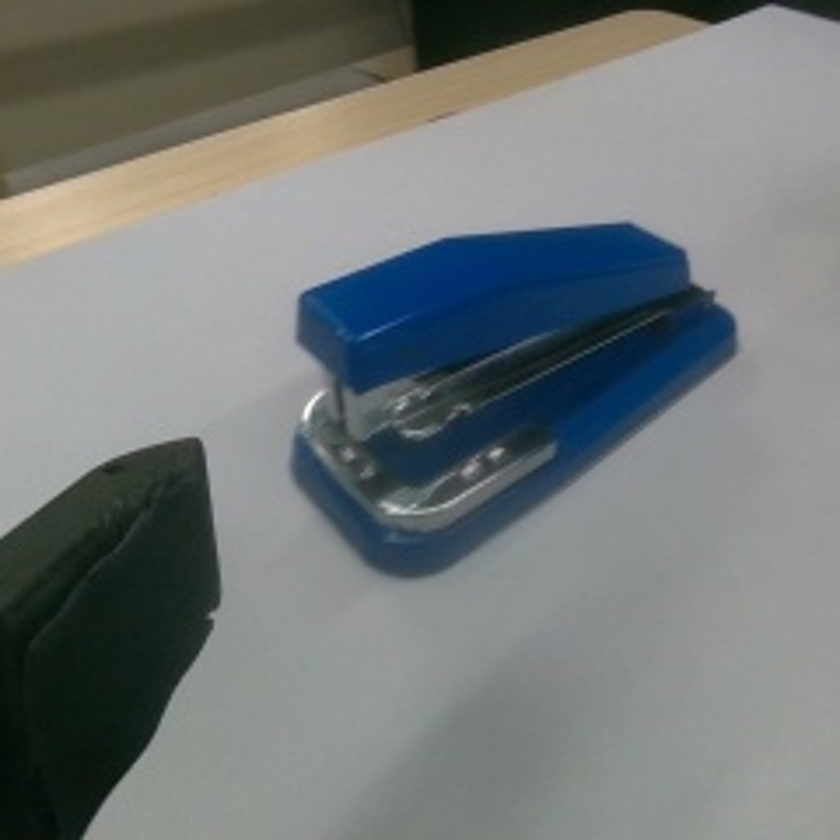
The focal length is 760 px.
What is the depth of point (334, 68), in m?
1.559
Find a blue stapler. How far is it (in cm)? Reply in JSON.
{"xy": [505, 344], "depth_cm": 17.4}
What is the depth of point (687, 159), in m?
0.331
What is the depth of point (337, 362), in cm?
15.3
